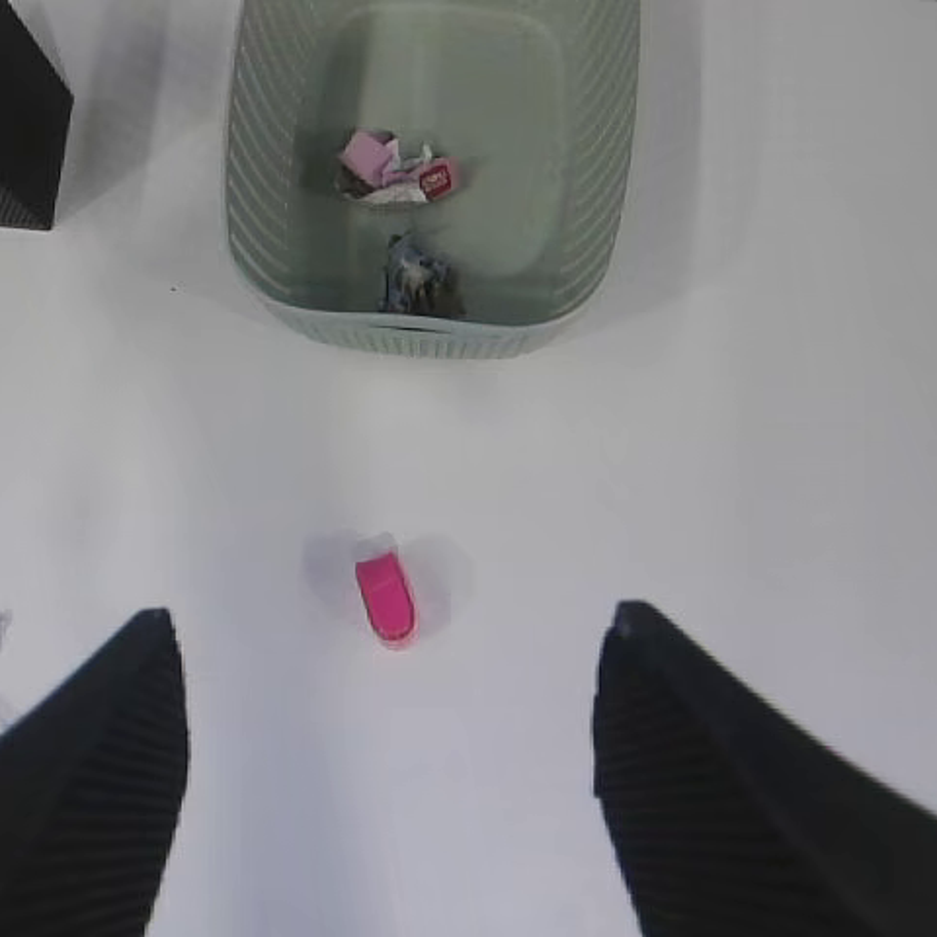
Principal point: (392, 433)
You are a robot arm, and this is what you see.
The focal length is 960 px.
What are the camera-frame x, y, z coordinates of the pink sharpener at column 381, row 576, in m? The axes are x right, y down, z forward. [-0.004, 0.060, 0.395]
